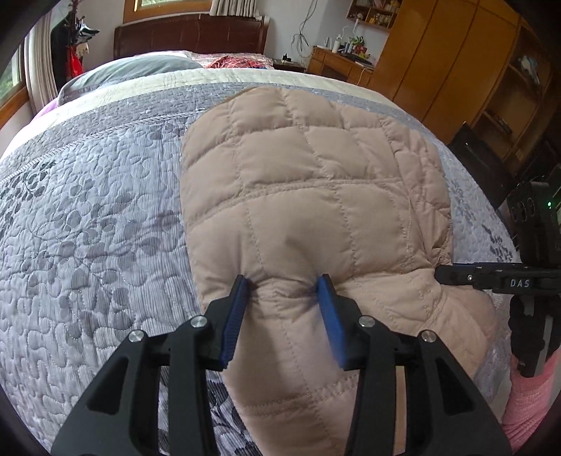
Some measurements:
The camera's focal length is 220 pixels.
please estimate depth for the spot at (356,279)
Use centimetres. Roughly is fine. 13 cm
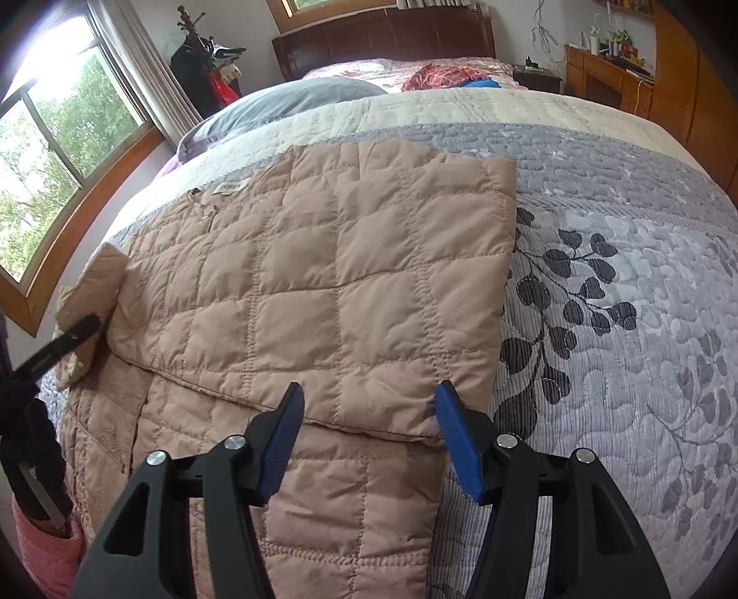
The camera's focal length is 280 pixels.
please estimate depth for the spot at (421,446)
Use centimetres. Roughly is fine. 13 cm
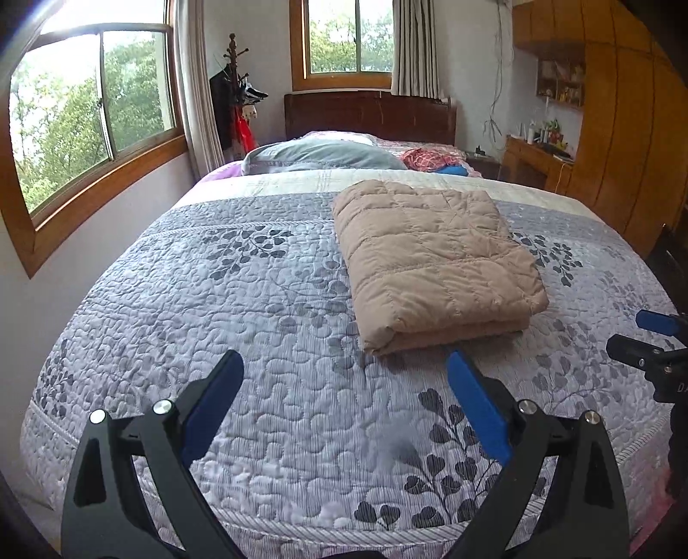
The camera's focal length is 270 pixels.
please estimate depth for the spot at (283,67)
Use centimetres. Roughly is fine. 207 cm
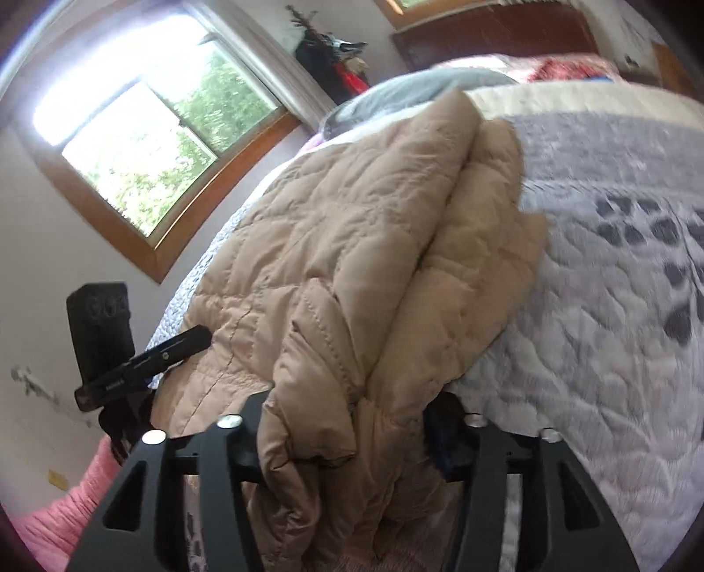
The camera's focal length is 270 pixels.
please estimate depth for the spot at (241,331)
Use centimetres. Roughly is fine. 13 cm
